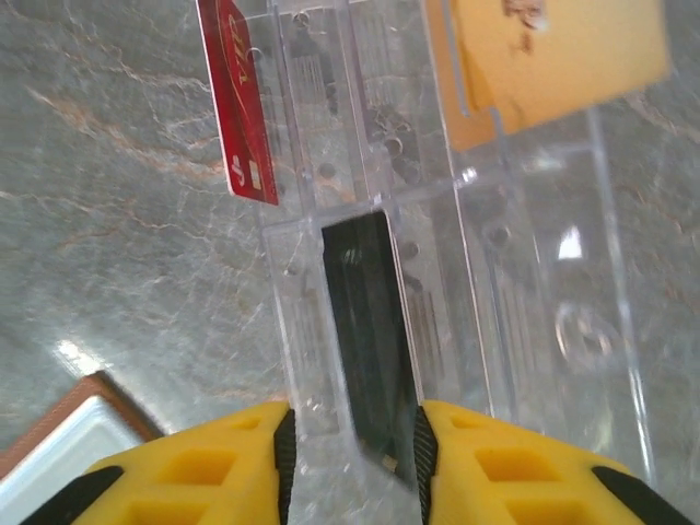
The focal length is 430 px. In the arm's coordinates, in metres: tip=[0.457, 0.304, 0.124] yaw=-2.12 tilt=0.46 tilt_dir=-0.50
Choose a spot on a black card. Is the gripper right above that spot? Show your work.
Black card: pixel (366, 317)
Going straight down, the gripper lands at: (359, 363)
Gap right in the picture ≈ 0.003 m
Gap up in the picture ≈ 0.016 m
Picture right, in the arm's axes = (cos(yaw), sin(yaw)) = (cos(-2.12), sin(-2.12)) = (-0.522, -0.853)
Picture up, in the arm's axes = (-sin(yaw), cos(yaw)) = (0.853, -0.522)
Move = gap right * picture right + gap up * picture up = 0.003 * (-0.522, -0.853) + 0.016 * (0.853, -0.522) = (0.012, -0.011) m
Goal = tip + move = (0.457, 0.304) + (0.012, -0.011) = (0.469, 0.293) m
Distance to move = sqrt(0.012^2 + (-0.011)^2) = 0.016 m
Lined up (within 0.02 m)? 0.016 < 0.02, so yes
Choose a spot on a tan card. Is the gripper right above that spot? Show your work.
Tan card: pixel (558, 55)
Going straight down, the gripper lands at: (359, 363)
Gap right in the picture ≈ 0.047 m
Gap up in the picture ≈ 0.083 m
Picture right, in the arm's axes = (cos(yaw), sin(yaw)) = (cos(-2.12), sin(-2.12)) = (-0.522, -0.853)
Picture up, in the arm's axes = (-sin(yaw), cos(yaw)) = (0.853, -0.522)
Move = gap right * picture right + gap up * picture up = 0.047 * (-0.522, -0.853) + 0.083 * (0.853, -0.522) = (0.046, -0.083) m
Goal = tip + move = (0.457, 0.304) + (0.046, -0.083) = (0.503, 0.221) m
Distance to move = sqrt(0.046^2 + (-0.083)^2) = 0.095 m
Lined up (within 0.02 m)? 0.095 >= 0.02, so no
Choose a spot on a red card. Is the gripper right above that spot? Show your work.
Red card: pixel (240, 100)
Going straight down, the gripper lands at: (359, 363)
Gap right in the picture ≈ -0.046 m
Gap up in the picture ≈ 0.097 m
Picture right, in the arm's axes = (cos(yaw), sin(yaw)) = (cos(-2.12), sin(-2.12)) = (-0.522, -0.853)
Picture up, in the arm's axes = (-sin(yaw), cos(yaw)) = (0.853, -0.522)
Move = gap right * picture right + gap up * picture up = -0.046 * (-0.522, -0.853) + 0.097 * (0.853, -0.522) = (0.107, -0.011) m
Goal = tip + move = (0.457, 0.304) + (0.107, -0.011) = (0.564, 0.293) m
Distance to move = sqrt(0.107^2 + (-0.011)^2) = 0.108 m
Lined up (within 0.02 m)? 0.108 >= 0.02, so no
